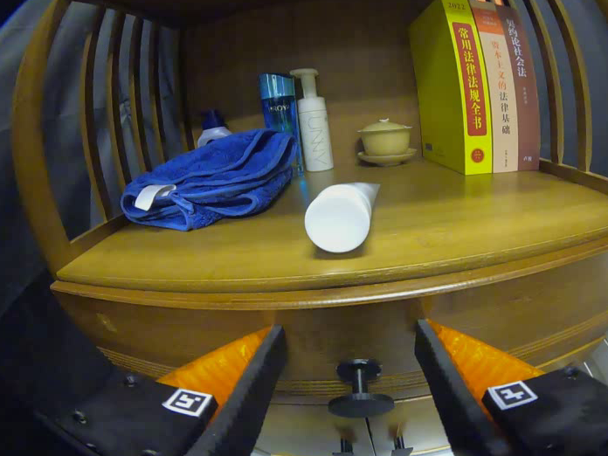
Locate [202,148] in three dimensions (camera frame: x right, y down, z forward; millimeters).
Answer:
(-122, -104, 308)

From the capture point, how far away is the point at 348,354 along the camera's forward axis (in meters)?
0.158

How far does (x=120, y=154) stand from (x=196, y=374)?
0.349 meters

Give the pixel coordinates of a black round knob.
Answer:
(359, 390)

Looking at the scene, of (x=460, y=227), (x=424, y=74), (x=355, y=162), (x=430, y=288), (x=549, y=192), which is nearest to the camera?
(x=430, y=288)

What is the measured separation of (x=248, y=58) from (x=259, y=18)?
3.94 inches

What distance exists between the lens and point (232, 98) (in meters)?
0.462

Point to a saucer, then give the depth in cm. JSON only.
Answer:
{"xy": [386, 159], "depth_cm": 39.8}

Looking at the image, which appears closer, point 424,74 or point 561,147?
point 561,147

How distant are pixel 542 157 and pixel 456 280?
0.321 m

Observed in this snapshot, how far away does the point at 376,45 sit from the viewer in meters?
0.391

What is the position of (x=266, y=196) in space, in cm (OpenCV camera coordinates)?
(-3.8, -3.6, 28.2)

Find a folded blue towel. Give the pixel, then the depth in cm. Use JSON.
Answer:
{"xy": [214, 179], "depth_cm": 26.4}

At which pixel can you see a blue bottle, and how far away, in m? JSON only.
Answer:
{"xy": [277, 107], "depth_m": 0.396}

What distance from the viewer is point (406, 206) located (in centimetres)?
23.9

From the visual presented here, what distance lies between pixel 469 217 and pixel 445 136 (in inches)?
8.44

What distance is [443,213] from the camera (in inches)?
8.36

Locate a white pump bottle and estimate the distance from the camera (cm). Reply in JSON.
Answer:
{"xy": [314, 121], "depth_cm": 42.0}

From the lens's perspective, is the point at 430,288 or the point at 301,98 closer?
the point at 430,288

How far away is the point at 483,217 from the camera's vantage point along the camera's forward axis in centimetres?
19.0

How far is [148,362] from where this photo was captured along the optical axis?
0.655 ft

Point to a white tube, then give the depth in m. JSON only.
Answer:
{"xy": [341, 216], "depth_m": 0.166}

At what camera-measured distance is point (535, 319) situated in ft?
0.452
